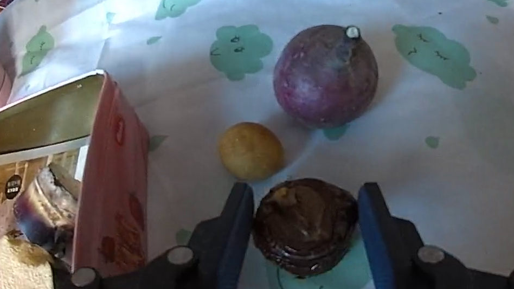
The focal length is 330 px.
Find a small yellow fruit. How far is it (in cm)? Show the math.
Pixel: (251, 150)
Endpoints: (237, 124), (264, 178)
Span in the image = sqrt((264 - 237)^2 + (178 - 124)^2) = 60 px
True span: about 2.6 cm
Distance = focal length * true span / span in the image = 330 * 2.6 / 60 = 14.3 cm
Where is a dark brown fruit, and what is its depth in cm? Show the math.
Pixel: (305, 221)
Endpoints: (258, 207), (349, 244)
Span in the image = sqrt((349 - 258)^2 + (244 - 207)^2) = 98 px
True span: about 3.5 cm
Distance = focal length * true span / span in the image = 330 * 3.5 / 98 = 11.8 cm
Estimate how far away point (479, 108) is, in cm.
16.6
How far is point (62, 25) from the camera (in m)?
0.275
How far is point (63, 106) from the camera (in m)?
0.156
